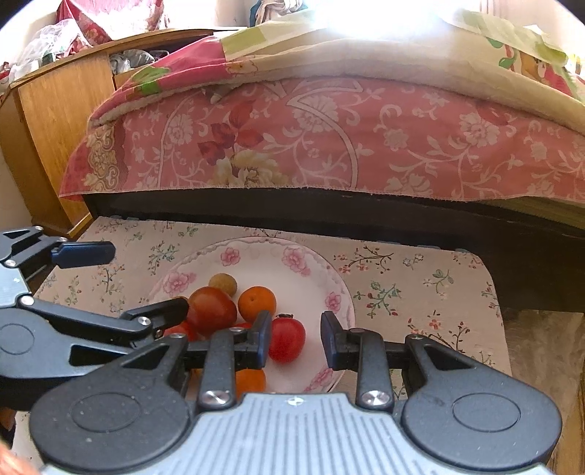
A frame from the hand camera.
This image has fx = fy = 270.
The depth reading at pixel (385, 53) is 19.6 centimeters.
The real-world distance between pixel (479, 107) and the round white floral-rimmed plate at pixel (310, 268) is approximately 23.8 centimeters.
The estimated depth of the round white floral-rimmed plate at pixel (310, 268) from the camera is 24.4 centimeters.
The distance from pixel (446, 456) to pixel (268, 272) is 23.3 centimeters.
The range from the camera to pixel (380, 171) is 24.9 centimeters.
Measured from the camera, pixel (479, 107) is 19.6 centimeters away.
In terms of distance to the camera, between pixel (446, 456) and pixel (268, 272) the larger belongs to pixel (268, 272).
